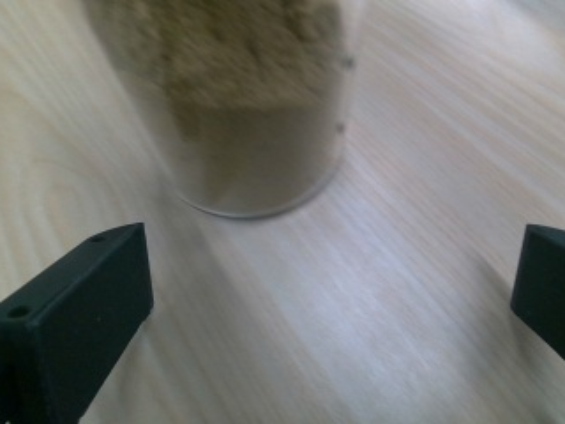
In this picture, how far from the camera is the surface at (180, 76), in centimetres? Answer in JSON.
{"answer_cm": 8.7}
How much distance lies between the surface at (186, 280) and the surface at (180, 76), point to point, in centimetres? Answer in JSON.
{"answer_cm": 6.8}
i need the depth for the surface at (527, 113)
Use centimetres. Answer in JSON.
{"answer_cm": 16.0}
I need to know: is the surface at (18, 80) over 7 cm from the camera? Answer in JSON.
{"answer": true}
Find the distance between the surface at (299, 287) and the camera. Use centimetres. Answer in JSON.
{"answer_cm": 12.7}
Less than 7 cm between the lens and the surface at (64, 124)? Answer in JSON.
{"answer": false}
